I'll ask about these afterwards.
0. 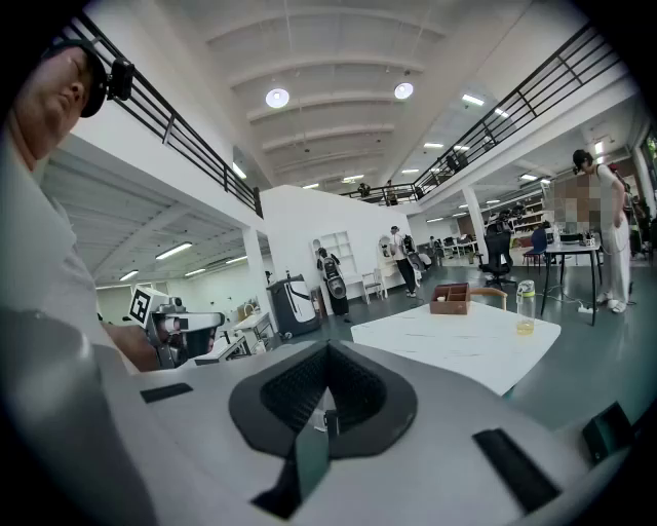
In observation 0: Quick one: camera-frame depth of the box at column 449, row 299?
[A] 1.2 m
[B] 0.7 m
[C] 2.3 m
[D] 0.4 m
B
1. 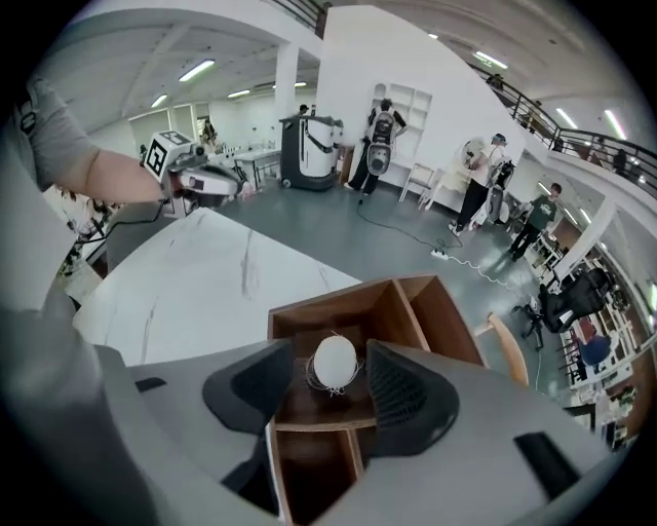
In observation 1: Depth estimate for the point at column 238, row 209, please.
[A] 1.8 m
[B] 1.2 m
A
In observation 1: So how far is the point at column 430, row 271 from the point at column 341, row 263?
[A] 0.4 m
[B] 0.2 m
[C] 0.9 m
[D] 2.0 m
C
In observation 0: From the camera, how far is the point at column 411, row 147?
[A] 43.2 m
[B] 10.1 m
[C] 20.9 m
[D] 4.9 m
D
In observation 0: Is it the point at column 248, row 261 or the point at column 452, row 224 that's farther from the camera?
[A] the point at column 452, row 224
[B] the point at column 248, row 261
A
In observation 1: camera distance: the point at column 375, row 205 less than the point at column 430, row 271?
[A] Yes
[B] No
B
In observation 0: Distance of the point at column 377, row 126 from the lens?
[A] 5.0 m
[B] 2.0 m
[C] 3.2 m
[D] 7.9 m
A
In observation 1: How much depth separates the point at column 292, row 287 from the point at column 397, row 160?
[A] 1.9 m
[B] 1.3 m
A
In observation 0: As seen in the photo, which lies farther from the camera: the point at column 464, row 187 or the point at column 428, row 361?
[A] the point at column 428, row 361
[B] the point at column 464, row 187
B
